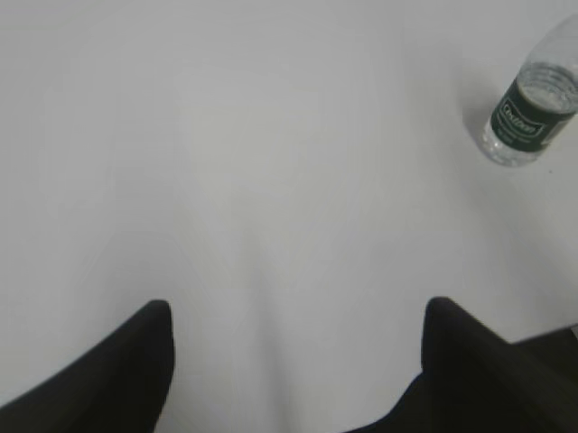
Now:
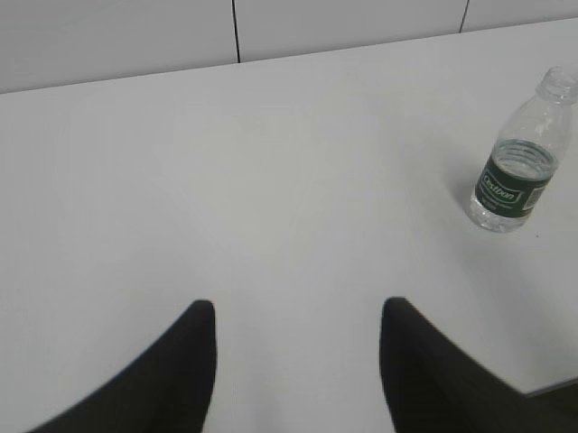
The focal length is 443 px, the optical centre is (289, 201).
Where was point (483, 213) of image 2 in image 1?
[495, 144]
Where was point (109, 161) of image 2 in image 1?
[81, 78]
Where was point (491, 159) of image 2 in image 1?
[515, 85]
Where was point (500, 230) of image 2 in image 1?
[512, 164]
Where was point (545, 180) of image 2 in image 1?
[571, 113]
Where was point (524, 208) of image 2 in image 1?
[542, 143]
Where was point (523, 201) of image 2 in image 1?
[543, 135]
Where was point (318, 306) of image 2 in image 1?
[316, 246]
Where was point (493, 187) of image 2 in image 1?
[513, 118]
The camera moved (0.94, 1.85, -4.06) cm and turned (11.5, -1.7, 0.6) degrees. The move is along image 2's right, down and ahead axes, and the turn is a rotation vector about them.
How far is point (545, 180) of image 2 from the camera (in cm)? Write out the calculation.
In image 1: (571, 113)
Lens distortion: small
Corrected for the turn = (571, 113) rotated by (-11.5, 1.7, -0.6) degrees = (583, 199)
Shift in x = 583 − 545 = 38 px
Pixels from centre = 583 − 289 = 294 px
Depth = (focal length × move right − pixels from centre × move ahead) ÷ shift = (443 × 0.94 − 294 × (-4.06)) ÷ 38 = (416.42 − (-1193.64)) ÷ 38 = 1610.06 ÷ 38 = 42.4 cm
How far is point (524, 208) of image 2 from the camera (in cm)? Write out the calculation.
In image 1: (542, 143)
Lens distortion: small
Corrected for the turn = (542, 143) rotated by (-11.5, 1.7, -0.6) degrees = (558, 229)
Shift in x = 558 − 524 = 34 px
Pixels from centre = 558 − 289 = 269 px
Depth = (focal length × move right − pixels from centre × move ahead) ÷ shift = (443 × 0.94 − 269 × (-4.06)) ÷ 34 = (416.42 − (-1092.14)) ÷ 34 = 1508.56 ÷ 34 = 44.4 cm
